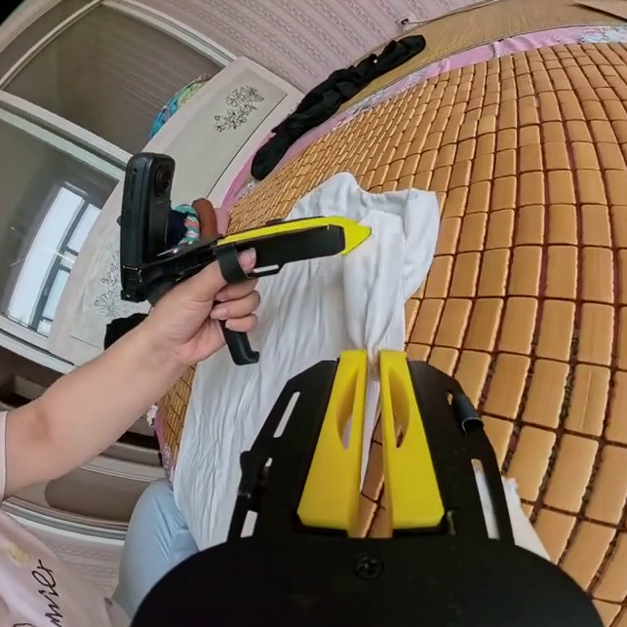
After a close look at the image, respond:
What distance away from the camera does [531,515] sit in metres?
0.078

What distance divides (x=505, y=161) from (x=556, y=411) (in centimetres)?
21.0

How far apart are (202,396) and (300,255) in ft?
1.216

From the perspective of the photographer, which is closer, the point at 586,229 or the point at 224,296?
the point at 586,229

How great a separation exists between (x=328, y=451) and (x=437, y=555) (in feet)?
0.132

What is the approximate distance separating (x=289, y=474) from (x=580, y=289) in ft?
0.568

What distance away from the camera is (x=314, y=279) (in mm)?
330

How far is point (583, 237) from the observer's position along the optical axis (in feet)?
0.371

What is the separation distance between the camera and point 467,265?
177 millimetres

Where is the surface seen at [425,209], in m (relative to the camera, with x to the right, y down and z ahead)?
(0.093, -0.094, 0.219)

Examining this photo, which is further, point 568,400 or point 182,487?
point 182,487

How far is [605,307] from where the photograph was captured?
3.61 inches

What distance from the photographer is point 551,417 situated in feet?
0.308

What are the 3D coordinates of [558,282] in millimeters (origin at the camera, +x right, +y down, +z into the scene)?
(141, -24, 119)

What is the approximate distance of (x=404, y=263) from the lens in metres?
0.204

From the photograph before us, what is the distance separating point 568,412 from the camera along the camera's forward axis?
8.8cm

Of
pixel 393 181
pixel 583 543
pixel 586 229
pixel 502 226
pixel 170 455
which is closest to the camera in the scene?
pixel 583 543

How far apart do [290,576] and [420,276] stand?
0.208 metres

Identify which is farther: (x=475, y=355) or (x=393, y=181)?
(x=393, y=181)

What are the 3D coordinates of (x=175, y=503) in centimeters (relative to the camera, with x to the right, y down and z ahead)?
(-33.2, 39.9, 48.5)

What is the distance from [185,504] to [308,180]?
25.45 inches

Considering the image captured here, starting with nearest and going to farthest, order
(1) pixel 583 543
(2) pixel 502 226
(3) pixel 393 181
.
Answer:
(1) pixel 583 543, (2) pixel 502 226, (3) pixel 393 181

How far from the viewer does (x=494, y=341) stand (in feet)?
0.454
